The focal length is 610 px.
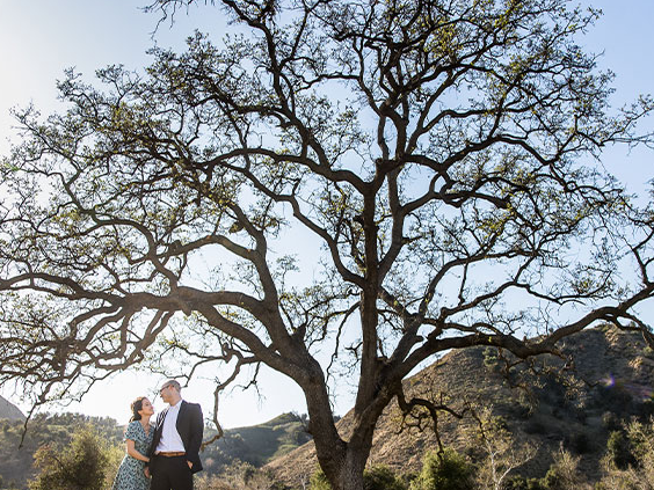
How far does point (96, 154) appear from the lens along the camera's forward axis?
1259 cm

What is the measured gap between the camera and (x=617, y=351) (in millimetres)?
48225

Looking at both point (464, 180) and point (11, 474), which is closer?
point (464, 180)

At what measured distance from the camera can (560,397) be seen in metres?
44.6

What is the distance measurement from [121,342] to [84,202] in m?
3.05

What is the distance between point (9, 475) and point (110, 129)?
1590 inches

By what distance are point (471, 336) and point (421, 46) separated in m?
6.36

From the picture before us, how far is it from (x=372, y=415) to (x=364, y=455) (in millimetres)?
874

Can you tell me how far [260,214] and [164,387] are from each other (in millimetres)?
7762

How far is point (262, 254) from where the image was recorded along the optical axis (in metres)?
14.1

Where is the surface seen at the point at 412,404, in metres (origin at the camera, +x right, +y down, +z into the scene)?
(2.07, 3.88, 14.59)

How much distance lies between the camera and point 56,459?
21464mm

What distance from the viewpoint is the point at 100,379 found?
43.6ft

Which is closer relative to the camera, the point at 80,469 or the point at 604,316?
the point at 604,316

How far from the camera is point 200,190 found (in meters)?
13.0

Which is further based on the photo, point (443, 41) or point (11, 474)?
point (11, 474)

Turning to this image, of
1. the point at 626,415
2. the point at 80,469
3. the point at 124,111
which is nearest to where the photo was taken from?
the point at 124,111

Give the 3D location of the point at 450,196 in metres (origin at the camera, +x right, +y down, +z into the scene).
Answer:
(2.88, -1.11, 14.33)

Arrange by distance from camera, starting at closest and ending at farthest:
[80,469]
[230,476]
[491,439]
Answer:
[491,439], [80,469], [230,476]

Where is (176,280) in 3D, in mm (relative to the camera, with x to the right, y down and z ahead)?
(-3226, 792, 13289)

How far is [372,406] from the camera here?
13.2 metres

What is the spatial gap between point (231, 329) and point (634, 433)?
18464mm

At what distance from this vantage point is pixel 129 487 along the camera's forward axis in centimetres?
739
